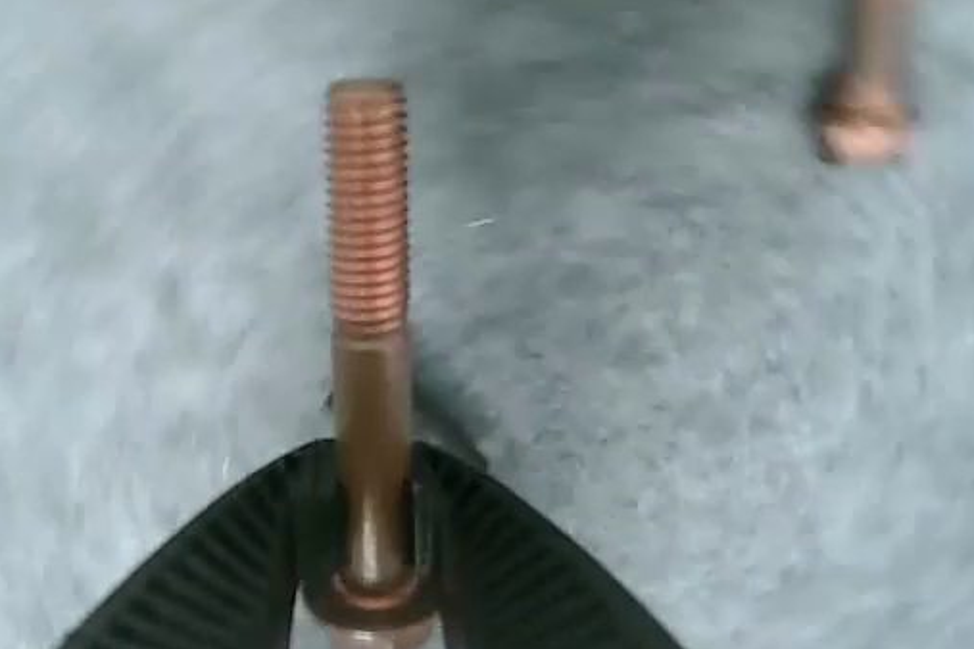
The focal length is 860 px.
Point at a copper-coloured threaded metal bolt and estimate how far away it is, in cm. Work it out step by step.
Pixel: (369, 208)
Opposite edges: (366, 81), (375, 591)
Size in pixels = √((375 − 366)² + (591 − 81)²) = 510 px
Physical size ≈ 6.7 cm
Depth = focal length × physical size / size in pixels = 860 × 6.7 / 510 = 11.3 cm
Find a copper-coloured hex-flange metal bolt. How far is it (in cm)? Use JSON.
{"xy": [865, 118], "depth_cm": 15.8}
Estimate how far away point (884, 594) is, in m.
0.22
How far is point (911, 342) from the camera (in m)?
0.19
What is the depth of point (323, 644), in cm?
22.2
